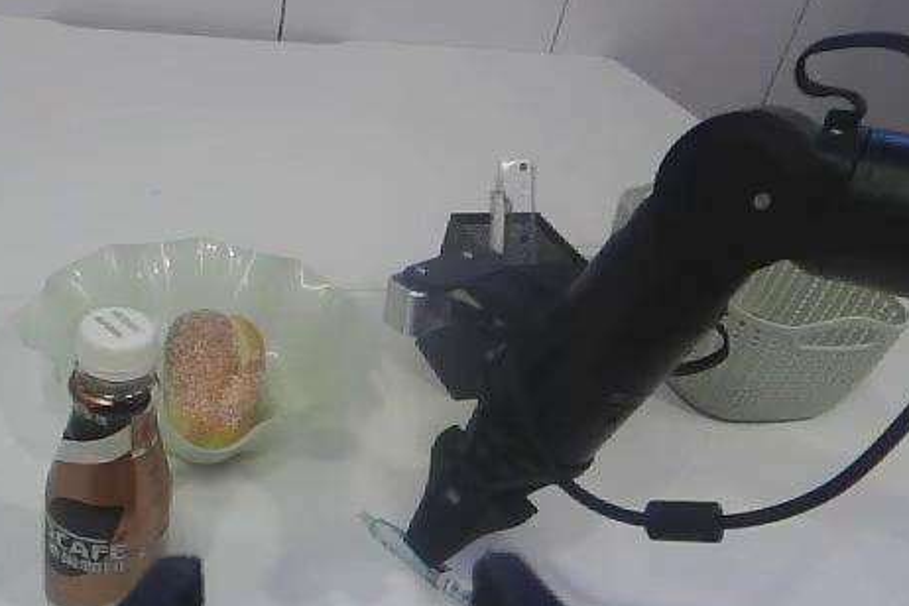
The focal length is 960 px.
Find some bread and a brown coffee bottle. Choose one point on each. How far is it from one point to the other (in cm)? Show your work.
Bread: at (215, 353), depth ≈ 56.9 cm
Brown coffee bottle: at (107, 520), depth ≈ 42.4 cm
Gap across the image ≈ 8.2 cm
Depth gap = 56.9 - 42.4 = 14.5 cm
Total distance = √(gap across the image² + depth gap²) = √(8.2² + 14.5²) = 16.7 cm
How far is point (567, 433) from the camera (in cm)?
42.8
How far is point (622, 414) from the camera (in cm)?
42.2
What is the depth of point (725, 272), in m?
0.376
